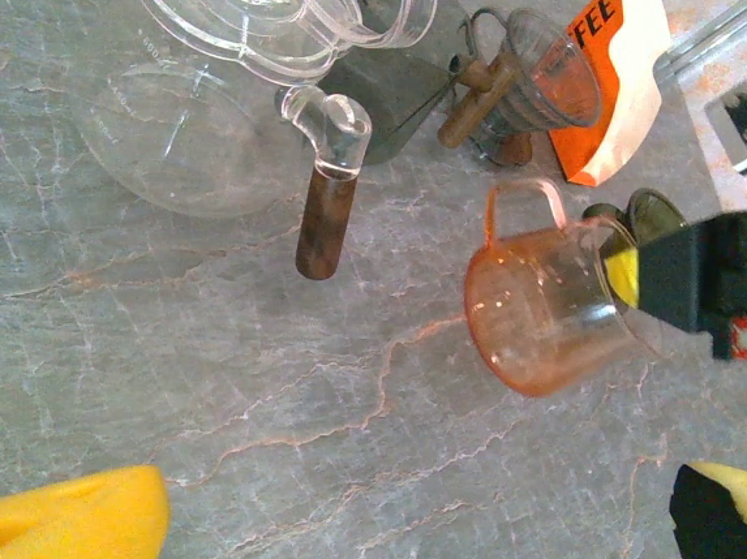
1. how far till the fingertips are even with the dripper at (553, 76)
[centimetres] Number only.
41.0
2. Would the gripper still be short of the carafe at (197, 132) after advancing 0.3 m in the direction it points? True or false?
False.
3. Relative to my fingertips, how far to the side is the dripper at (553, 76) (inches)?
right by 4.5
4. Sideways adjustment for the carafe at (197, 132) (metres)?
left by 0.126
